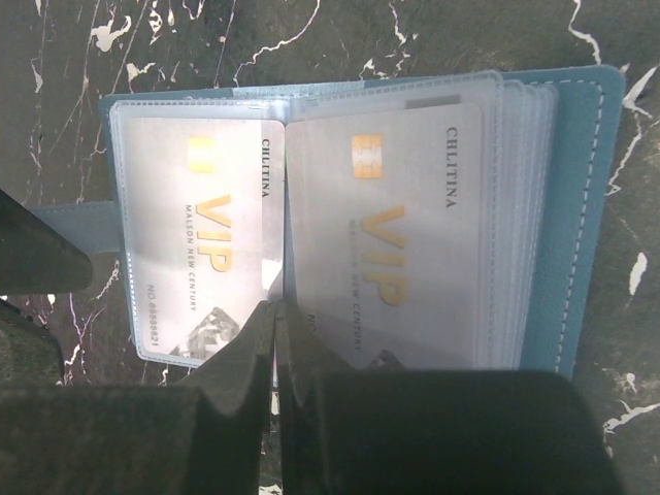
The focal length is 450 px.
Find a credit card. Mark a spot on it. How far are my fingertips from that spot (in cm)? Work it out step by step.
Where the fingertips would meet: at (257, 305), depth ~ 14.9 cm
Credit card: at (385, 169), depth ~ 11.0 cm
Forward = object depth - fingertip depth = 11.0 - 14.9 = -3.9 cm
Right of the fingertips ~ 3.3 cm
Down from the fingertips ~ -3.8 cm
Straight-line distance = sqrt(forward**2 + right**2 + down**2) = sqrt((-3.9)**2 + 3.3**2 + (-3.8)**2) = 6.4 cm
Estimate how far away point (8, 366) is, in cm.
11.4
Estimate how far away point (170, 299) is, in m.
0.16
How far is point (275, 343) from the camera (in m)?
0.10
